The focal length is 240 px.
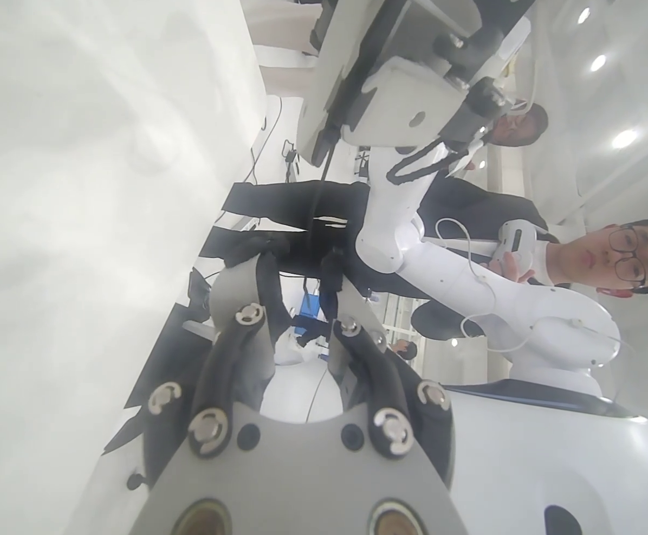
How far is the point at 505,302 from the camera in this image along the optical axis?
1.381 feet

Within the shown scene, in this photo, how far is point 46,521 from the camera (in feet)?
0.738

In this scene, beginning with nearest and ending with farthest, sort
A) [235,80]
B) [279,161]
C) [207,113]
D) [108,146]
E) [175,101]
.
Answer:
[108,146]
[175,101]
[207,113]
[235,80]
[279,161]

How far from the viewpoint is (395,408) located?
6.3 cm

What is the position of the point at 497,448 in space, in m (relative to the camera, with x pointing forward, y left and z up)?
(0.288, -0.191, -0.202)

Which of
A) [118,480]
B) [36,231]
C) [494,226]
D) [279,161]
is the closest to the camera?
[36,231]

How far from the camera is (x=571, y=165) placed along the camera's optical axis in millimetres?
4047

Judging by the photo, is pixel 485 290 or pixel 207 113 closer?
pixel 207 113

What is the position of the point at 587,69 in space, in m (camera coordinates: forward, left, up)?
(3.864, -3.866, 2.929)

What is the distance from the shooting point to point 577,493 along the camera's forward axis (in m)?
0.254

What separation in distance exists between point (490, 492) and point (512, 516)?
21 millimetres

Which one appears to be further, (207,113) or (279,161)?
(279,161)

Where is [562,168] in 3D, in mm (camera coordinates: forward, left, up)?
(4199, -3810, 1593)

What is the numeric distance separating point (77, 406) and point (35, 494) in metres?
0.079

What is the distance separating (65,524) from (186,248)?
334mm

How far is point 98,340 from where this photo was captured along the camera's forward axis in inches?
9.49

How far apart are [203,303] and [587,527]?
0.923m

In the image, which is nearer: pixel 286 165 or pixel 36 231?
pixel 36 231

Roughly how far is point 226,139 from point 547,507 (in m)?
0.592

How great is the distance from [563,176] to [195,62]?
5.680 meters

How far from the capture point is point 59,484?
0.755 feet

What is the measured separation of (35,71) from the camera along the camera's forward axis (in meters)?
0.161

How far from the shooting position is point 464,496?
0.872 feet
